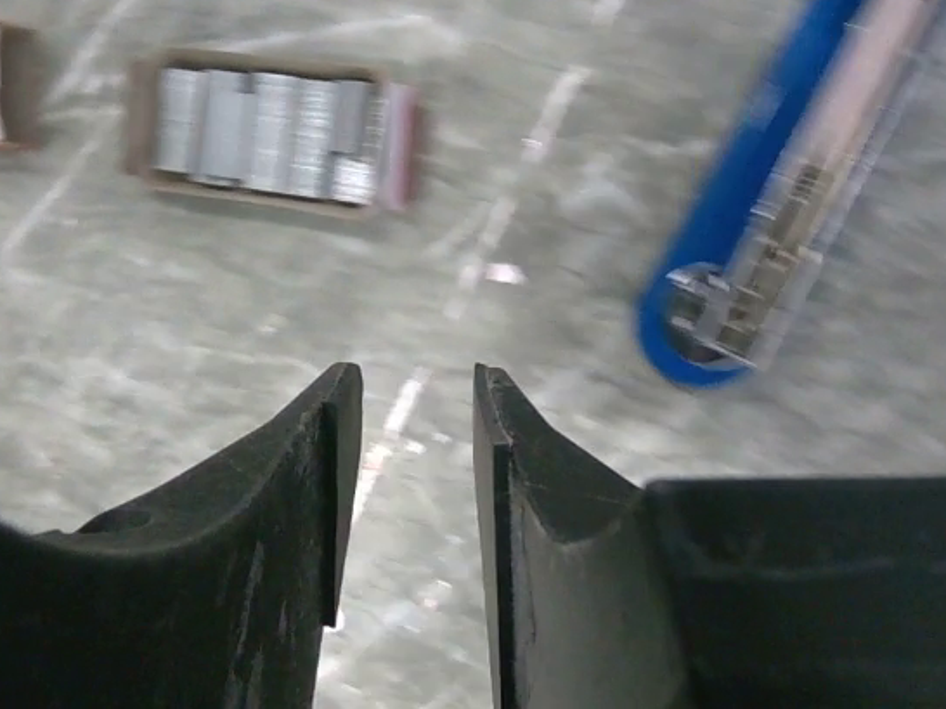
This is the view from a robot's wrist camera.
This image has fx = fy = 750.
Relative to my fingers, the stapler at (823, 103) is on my right.
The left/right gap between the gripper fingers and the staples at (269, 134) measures 4.7 cm left.
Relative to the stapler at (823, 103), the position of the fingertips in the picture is lower.
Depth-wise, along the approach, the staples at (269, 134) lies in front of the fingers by 9.7 cm.
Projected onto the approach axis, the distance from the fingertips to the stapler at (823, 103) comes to 7.2 cm.
